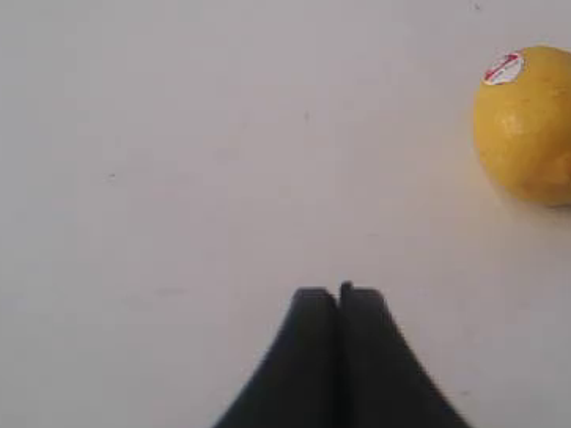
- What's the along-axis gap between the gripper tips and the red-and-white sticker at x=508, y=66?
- 176 millimetres.
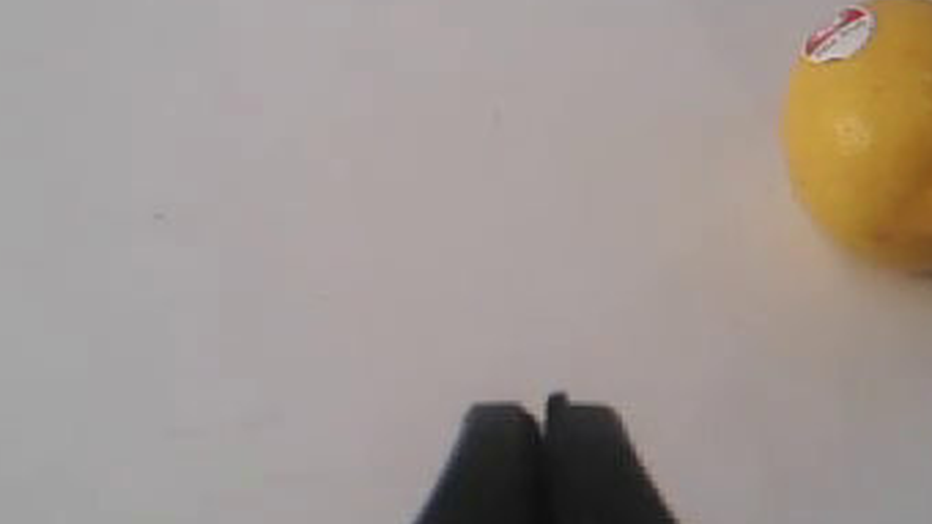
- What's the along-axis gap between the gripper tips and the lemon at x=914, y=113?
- 152 millimetres.
